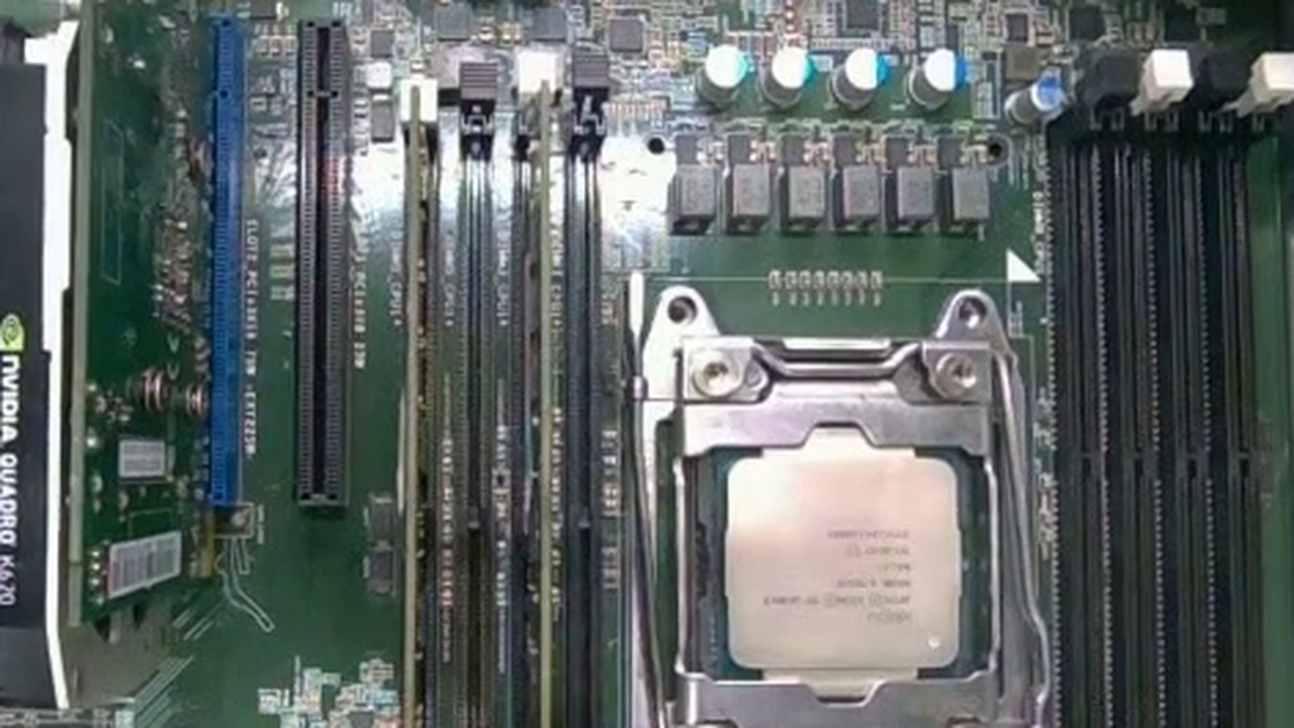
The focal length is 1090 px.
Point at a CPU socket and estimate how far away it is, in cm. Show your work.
Location: (839, 553)
Endpoints: (633, 556), (1034, 556)
Size in pixels = 1034 − 633 = 401 px
True size ≈ 7.5 cm
Distance from the camera = focal length × true size / size in pixels = 1090 × 7.5 / 401 = 20.4 cm
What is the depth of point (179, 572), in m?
0.18
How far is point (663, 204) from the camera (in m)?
0.21
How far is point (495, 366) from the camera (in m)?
0.20
